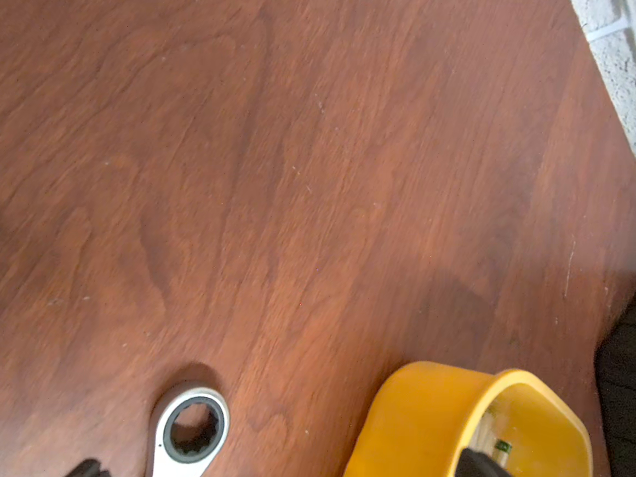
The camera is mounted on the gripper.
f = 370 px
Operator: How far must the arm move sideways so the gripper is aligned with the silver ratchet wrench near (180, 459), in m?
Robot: Probably 0.044 meters to the left.
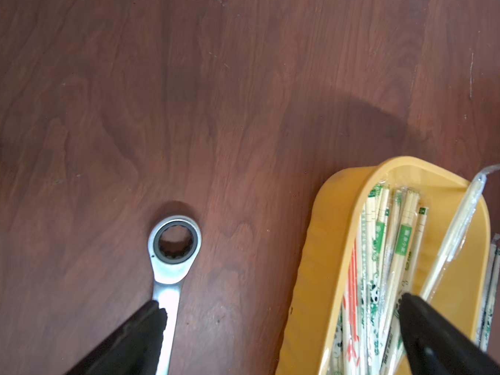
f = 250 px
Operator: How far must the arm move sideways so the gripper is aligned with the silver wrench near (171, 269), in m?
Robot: Probably 0.072 meters to the left.
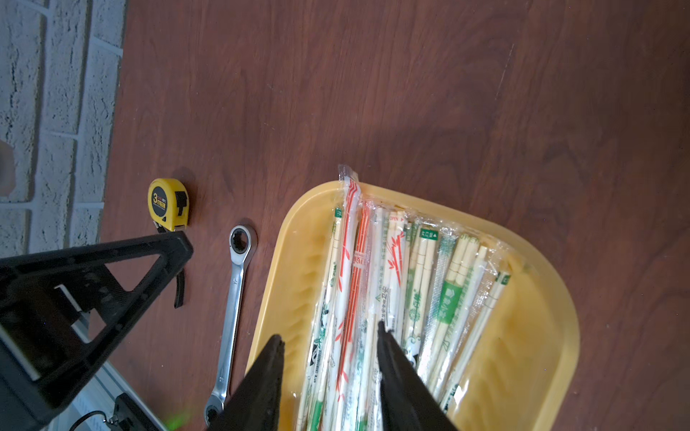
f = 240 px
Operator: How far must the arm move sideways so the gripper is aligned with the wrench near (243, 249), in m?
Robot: Probably 0.103 meters to the left.
